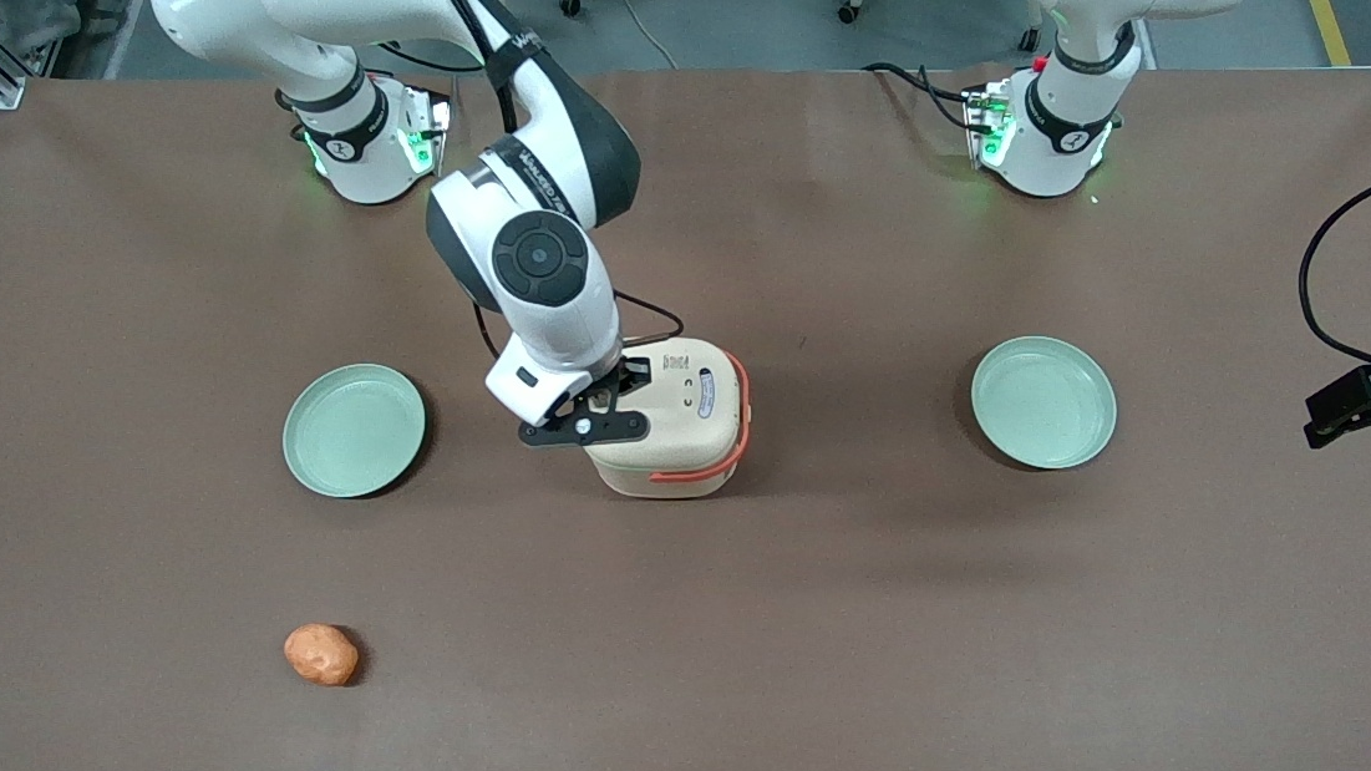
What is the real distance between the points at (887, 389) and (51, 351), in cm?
122.9
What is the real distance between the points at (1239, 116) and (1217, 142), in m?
0.073
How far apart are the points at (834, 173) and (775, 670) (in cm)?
77.2
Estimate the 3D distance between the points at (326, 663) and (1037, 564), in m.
0.908
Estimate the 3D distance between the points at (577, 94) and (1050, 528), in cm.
81.4
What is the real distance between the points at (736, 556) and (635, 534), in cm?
13.8
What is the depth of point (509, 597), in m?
1.078
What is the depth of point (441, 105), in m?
1.354
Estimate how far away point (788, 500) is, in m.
1.112
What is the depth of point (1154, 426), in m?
1.143
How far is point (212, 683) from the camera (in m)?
1.041
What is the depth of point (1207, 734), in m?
0.998
